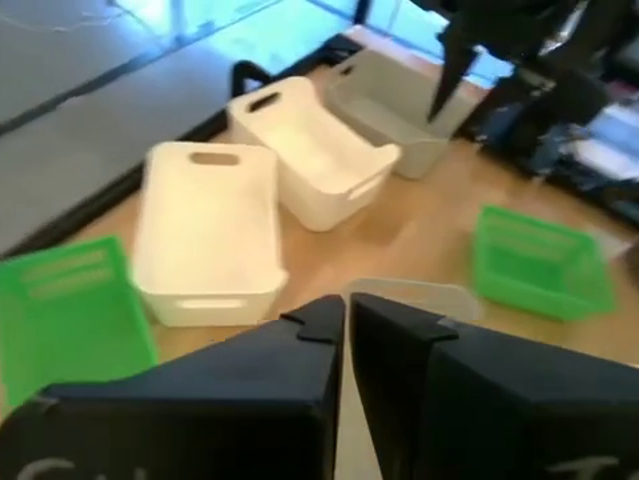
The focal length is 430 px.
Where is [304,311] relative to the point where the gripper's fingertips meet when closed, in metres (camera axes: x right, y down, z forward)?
(-0.009, -0.005, -0.019)

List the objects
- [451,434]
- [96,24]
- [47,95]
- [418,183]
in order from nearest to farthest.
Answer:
[451,434] → [418,183] → [47,95] → [96,24]

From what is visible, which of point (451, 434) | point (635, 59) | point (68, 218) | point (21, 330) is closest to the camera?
point (451, 434)

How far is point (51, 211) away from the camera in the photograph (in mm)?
1550

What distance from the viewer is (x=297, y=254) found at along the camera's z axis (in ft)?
1.77

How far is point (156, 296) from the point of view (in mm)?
379

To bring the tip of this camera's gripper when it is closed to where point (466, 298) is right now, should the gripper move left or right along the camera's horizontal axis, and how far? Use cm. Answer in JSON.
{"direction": "right", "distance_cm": 14.4}

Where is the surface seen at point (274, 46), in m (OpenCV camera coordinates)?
(-0.276, -1.190, 2.639)

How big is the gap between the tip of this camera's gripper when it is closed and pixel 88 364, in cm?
38.5

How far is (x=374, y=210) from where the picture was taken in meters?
0.62

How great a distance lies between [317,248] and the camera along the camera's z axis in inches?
21.72

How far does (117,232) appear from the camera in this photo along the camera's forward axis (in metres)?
0.50

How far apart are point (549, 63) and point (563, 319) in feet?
1.09

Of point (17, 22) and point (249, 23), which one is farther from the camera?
point (249, 23)

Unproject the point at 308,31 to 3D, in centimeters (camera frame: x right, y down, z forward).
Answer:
(-7.8, -138.2, 285.6)

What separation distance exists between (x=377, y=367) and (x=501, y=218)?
55.6 centimetres

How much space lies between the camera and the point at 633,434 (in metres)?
0.04

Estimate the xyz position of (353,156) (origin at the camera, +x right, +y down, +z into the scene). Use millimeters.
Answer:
(43, -108, 563)

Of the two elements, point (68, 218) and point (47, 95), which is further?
point (47, 95)

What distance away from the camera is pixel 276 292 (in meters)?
0.41

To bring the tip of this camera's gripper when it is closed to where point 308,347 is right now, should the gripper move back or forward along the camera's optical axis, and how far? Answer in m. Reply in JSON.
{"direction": "back", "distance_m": 0.044}

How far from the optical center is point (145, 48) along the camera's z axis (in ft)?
7.64

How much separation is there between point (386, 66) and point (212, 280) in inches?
18.52

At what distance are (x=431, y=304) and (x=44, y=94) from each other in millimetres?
2162

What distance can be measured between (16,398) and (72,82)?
2133mm

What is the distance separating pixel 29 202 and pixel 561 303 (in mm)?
1728

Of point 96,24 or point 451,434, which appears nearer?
point 451,434
